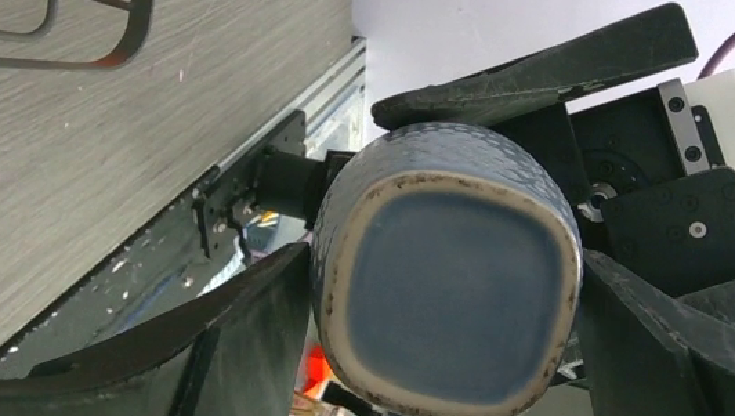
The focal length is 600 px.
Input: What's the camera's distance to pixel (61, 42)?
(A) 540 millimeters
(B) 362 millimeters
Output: B
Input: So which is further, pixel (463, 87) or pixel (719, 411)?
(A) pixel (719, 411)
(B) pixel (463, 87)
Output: B
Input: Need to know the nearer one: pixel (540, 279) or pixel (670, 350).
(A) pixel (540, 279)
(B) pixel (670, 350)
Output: B
